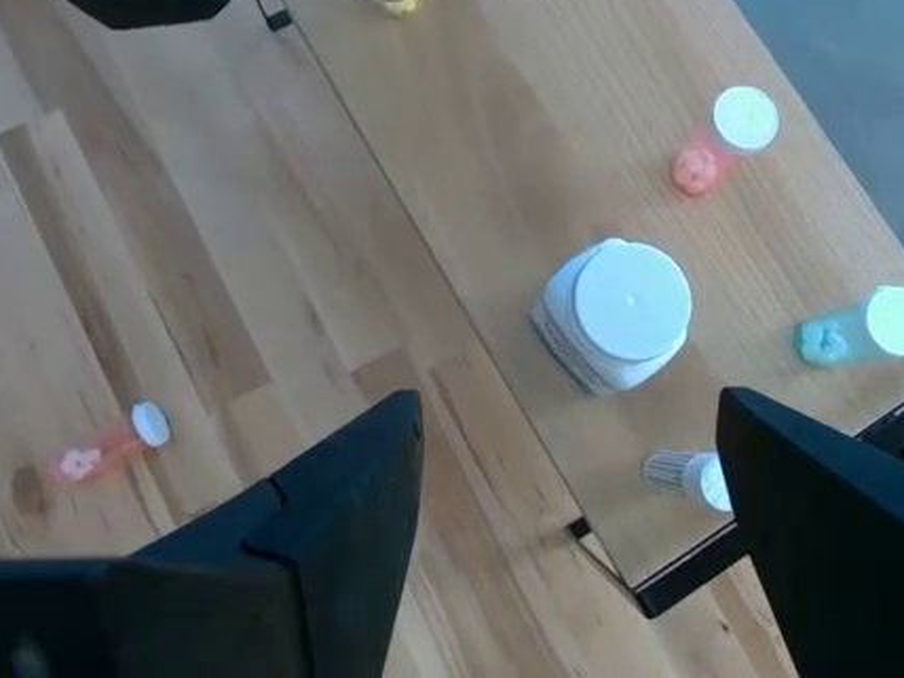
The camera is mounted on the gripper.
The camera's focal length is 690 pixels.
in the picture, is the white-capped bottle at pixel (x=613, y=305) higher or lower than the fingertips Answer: Higher.
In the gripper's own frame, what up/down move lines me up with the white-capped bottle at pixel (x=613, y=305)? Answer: Down by 23 mm.
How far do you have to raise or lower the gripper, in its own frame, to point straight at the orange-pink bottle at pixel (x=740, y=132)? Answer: Up by 24 mm.
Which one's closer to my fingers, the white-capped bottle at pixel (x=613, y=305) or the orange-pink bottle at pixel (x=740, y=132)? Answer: The white-capped bottle.
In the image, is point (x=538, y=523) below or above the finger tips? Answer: Below.
